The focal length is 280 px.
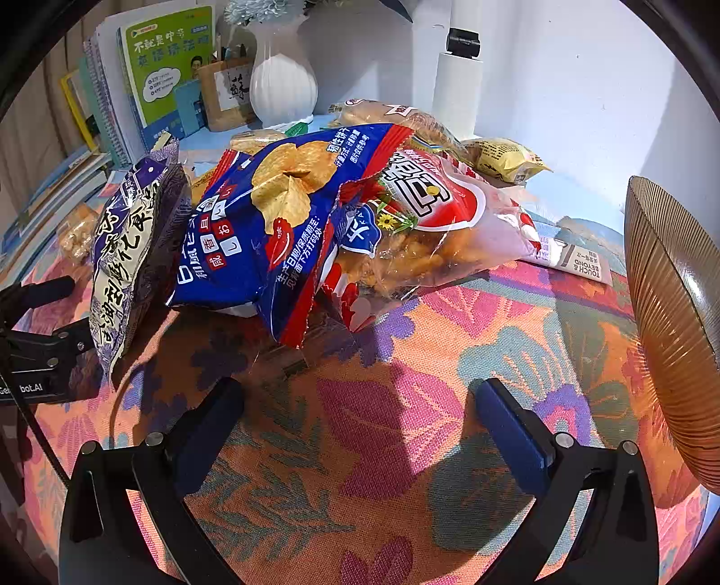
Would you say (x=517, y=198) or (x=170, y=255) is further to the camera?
(x=517, y=198)

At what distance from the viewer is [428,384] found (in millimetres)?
111

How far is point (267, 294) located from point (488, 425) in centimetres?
9.3

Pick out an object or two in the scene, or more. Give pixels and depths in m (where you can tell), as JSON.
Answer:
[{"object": "ribbed amber bowl", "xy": [675, 315]}, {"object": "red-and-clear snack bag", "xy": [428, 234]}, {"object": "yellow packet", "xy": [509, 159], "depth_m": 0.171}, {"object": "blue cracker bag", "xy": [270, 225], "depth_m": 0.084}]

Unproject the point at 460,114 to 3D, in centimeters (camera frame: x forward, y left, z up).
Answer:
(22.0, -10.2, 19.1)

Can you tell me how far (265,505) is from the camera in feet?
0.267

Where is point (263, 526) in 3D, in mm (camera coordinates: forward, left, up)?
(76, 37, -85)

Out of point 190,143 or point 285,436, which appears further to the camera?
point 190,143

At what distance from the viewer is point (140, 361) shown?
0.112 meters

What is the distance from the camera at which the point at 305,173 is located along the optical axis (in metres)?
0.083

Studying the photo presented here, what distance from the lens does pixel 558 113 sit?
20.7cm

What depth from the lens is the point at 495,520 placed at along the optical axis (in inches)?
2.94

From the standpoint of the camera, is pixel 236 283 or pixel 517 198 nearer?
pixel 236 283

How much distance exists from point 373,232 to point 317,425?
0.080 m

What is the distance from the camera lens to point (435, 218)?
0.359ft

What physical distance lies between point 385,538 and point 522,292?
140 mm

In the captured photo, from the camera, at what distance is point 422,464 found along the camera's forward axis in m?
0.092

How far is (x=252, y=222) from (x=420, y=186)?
2.75 inches
